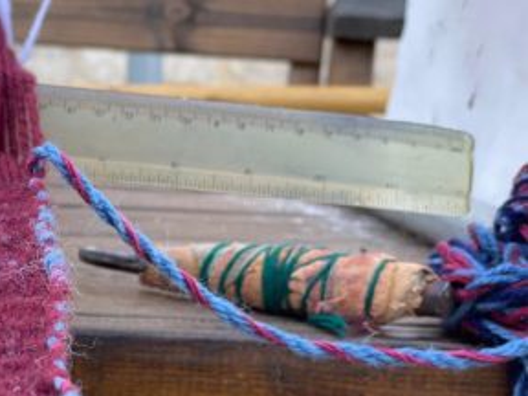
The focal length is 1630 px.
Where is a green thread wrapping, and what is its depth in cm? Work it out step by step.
Location: (283, 277)
Opposite edges: (204, 259), (371, 301)
Span in the image = √((371 − 204)² + (301 − 259)²) = 172 px
Real span ≈ 6.3 cm
Depth = focal length × real span ÷ span in the image = 1630 × 6.3 ÷ 172 = 59.7 cm
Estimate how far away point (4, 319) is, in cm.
49.9
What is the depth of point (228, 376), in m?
0.555
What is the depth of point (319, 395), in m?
0.558
